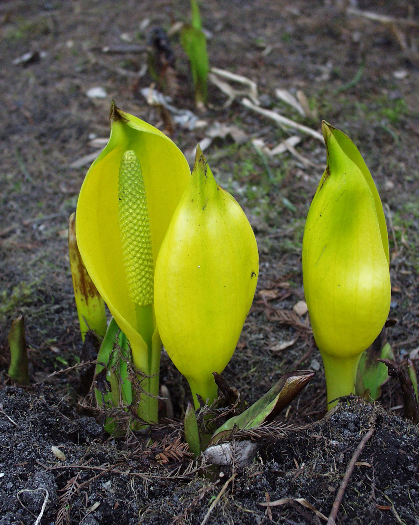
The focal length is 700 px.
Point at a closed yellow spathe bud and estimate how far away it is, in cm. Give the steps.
Pixel: (344, 263)
Edges: (344, 135), (344, 393)
Size in the image = 393 − 135 = 258 px
Actual size ≈ 17.7 cm
Depth = focal length × actual size ÷ size in the image = 700 × 17.7 ÷ 258 = 48.0 cm
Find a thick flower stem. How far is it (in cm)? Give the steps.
Pixel: (152, 364)
Edges: (148, 304), (151, 422)
Size in the image = √((151 − 148)² + (422 − 304)²) = 118 px
Actual size ≈ 9.0 cm
Depth = focal length × actual size ÷ size in the image = 700 × 9.0 ÷ 118 = 53.4 cm
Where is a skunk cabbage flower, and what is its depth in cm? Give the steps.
Pixel: (130, 228)
Edges: (130, 115), (149, 420)
Size in the image = √((149 − 130)² + (420 − 115)²) = 306 px
Actual size ≈ 22.3 cm
Depth = focal length × actual size ÷ size in the image = 700 × 22.3 ÷ 306 = 51.0 cm
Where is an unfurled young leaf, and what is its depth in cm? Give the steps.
Pixel: (113, 373)
Edges: (111, 432), (114, 320)
Size in the image = √((114 − 111)² + (432 − 320)²) = 112 px
Actual size ≈ 8.8 cm
Depth = focal length × actual size ÷ size in the image = 700 × 8.8 ÷ 112 = 55.0 cm
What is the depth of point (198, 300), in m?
0.466
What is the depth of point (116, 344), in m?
0.542
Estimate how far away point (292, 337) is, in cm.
68.0
